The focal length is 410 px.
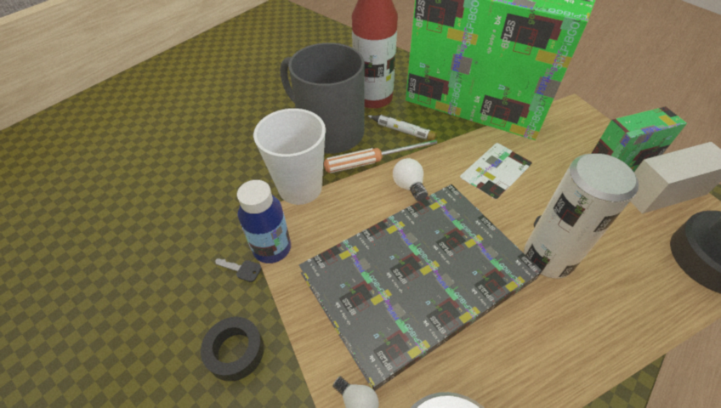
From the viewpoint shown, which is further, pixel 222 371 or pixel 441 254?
pixel 441 254

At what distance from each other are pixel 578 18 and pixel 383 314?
14.35 inches

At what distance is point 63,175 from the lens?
0.521m

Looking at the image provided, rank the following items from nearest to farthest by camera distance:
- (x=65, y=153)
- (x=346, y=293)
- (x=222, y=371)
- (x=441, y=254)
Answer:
1. (x=222, y=371)
2. (x=346, y=293)
3. (x=441, y=254)
4. (x=65, y=153)

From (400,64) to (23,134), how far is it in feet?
1.848

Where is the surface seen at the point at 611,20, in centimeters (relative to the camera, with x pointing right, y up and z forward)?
(132.6, 96.7, 214.6)

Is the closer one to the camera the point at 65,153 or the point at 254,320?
the point at 254,320

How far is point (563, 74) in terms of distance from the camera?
470 mm

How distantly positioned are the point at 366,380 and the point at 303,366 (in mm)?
58

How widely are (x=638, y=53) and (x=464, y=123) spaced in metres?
1.916

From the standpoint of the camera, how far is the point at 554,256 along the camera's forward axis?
39.0 centimetres

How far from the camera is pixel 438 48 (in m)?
0.521

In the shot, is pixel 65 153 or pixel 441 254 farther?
pixel 65 153

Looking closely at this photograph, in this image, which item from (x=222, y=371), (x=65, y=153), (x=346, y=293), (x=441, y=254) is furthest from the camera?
(x=65, y=153)

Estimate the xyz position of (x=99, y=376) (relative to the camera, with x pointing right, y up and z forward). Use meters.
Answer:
(-0.235, -0.156, 0.366)

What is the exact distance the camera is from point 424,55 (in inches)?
21.19

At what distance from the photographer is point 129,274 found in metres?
0.431

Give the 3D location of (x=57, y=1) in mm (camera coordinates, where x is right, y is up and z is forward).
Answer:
(-416, 279, 559)

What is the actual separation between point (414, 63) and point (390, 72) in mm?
35

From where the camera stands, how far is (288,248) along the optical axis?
1.441ft

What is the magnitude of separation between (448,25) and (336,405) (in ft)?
1.426

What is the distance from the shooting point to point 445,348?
37.8cm

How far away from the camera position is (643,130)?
1.443ft
